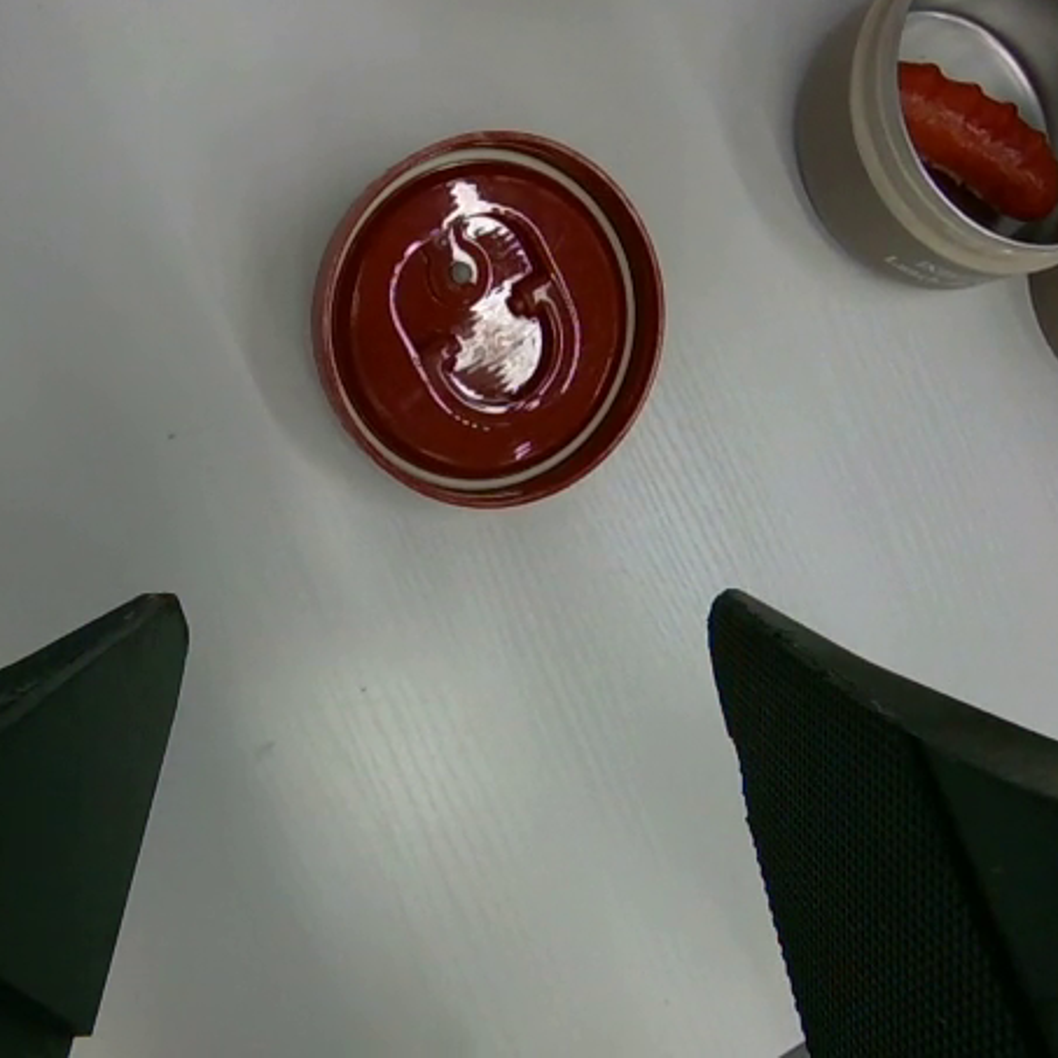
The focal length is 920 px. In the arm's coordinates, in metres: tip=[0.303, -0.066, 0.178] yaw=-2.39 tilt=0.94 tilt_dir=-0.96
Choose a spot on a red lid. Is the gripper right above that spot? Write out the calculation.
Red lid: at (491, 300)
Where the gripper would land: (356, 583)
Error right in the picture ≈ 0.042 m
Error up in the picture ≈ 0.092 m
Picture right, in the arm's axes = (cos(yaw), sin(yaw)) = (cos(-2.39), sin(-2.39)) = (-0.731, -0.683)
Picture up, in the arm's axes = (-sin(yaw), cos(yaw)) = (0.683, -0.731)
Move = error right × picture right + error up × picture up = 0.042 × (-0.731, -0.683) + 0.092 × (0.683, -0.731) = (0.032, -0.096) m
Goal = tip + move = (0.303, -0.066) + (0.032, -0.096) = (0.335, -0.162) m
Length of the move = √(0.032² + (-0.096)²) = 0.101 m
Lined up (within 0.02 m)? 0.101 ≥ 0.02, so no
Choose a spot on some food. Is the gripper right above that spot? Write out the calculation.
Food: at (972, 136)
Where the gripper would land: (356, 583)
Error right in the picture ≈ 0.217 m
Error up in the picture ≈ 0.157 m
Picture right, in the arm's axes = (cos(yaw), sin(yaw)) = (cos(-2.39), sin(-2.39)) = (-0.731, -0.683)
Picture up, in the arm's axes = (-sin(yaw), cos(yaw)) = (0.683, -0.731)
Move = error right × picture right + error up × picture up = 0.217 × (-0.731, -0.683) + 0.157 × (0.683, -0.731) = (-0.051, -0.263) m
Goal = tip + move = (0.303, -0.066) + (-0.051, -0.263) = (0.252, -0.329) m
Length of the move = √((-0.051)² + (-0.263)²) = 0.268 m
Lined up (within 0.02 m)? 0.268 ≥ 0.02, so no
